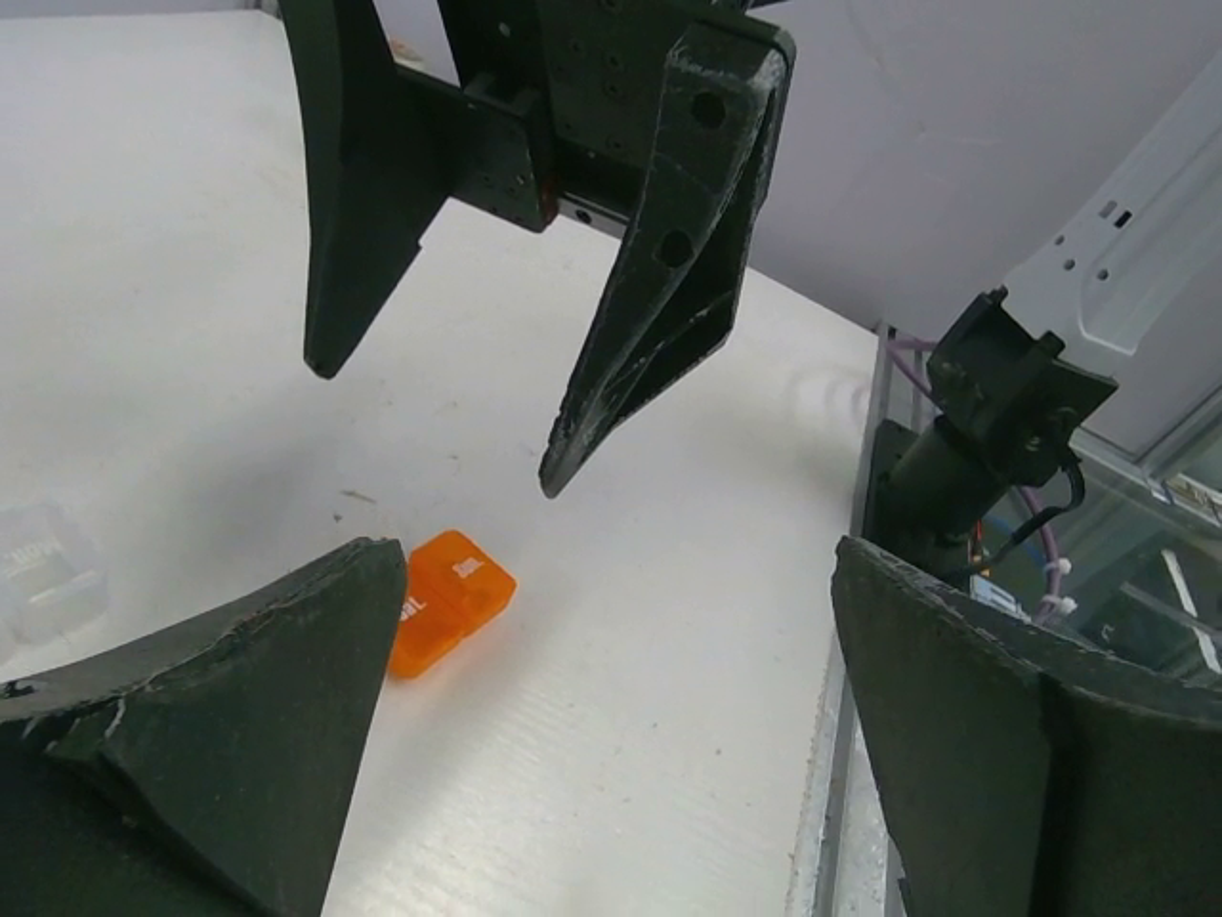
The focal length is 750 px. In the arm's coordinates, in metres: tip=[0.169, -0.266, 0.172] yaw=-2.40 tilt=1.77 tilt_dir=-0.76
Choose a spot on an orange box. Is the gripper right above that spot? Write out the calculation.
Orange box: at (461, 587)
Going straight down, the gripper lands at: (451, 875)
Error right in the image ≈ -0.020 m
Error up in the image ≈ 0.095 m
Image right, in the arm's axes = (cos(yaw), sin(yaw)) = (cos(-2.40), sin(-2.40)) = (-0.737, -0.675)
Image up, in the arm's axes = (-sin(yaw), cos(yaw)) = (0.675, -0.737)
Move = error right × image right + error up × image up = -0.020 × (-0.737, -0.675) + 0.095 × (0.675, -0.737) = (0.079, -0.057) m
New position = tip + move = (0.169, -0.266) + (0.079, -0.057) = (0.248, -0.323) m
Distance to move = √(0.079² + (-0.057)²) = 0.097 m
Lined up (within 0.02 m)? 0.097 ≥ 0.02, so no
